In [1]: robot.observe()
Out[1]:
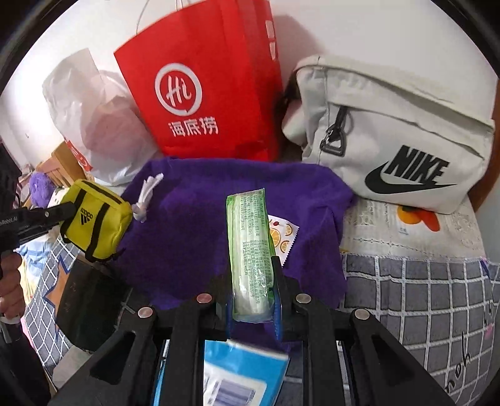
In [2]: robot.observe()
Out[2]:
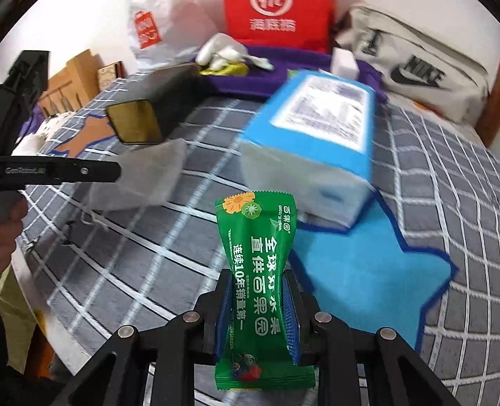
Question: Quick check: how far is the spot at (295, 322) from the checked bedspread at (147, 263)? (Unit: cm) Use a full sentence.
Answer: The straight-line distance between the spot at (295, 322) and the checked bedspread at (147, 263) is 12.0 centimetres.

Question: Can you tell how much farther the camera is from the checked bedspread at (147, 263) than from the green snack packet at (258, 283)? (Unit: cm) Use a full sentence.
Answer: Subtracting the depth of the green snack packet at (258, 283) from that of the checked bedspread at (147, 263) gives 3.7 centimetres.

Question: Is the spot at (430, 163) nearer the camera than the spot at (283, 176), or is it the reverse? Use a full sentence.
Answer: From the camera's viewpoint, the closer of the spot at (430, 163) and the spot at (283, 176) is the spot at (283, 176).

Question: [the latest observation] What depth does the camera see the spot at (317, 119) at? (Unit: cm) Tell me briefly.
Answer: The scene depth at the spot at (317, 119) is 14.3 centimetres.

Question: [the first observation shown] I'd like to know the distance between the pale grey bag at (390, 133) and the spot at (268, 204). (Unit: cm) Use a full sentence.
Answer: distance from the pale grey bag at (390, 133) to the spot at (268, 204) is roughly 17.9 centimetres

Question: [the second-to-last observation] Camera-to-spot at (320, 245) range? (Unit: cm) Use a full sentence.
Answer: Relative to the camera, the spot at (320, 245) sits at a depth of 18.4 centimetres.

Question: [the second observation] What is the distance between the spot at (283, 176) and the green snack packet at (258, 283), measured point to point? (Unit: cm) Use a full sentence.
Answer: The distance from the spot at (283, 176) to the green snack packet at (258, 283) is 7.3 centimetres.

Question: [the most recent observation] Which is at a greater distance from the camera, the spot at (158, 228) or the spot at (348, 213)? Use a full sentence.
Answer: Out of the spot at (158, 228) and the spot at (348, 213), the one further from the camera is the spot at (158, 228).

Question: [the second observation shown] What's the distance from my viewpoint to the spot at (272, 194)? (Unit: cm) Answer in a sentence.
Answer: The camera's distance to the spot at (272, 194) comes out to 14.2 centimetres.

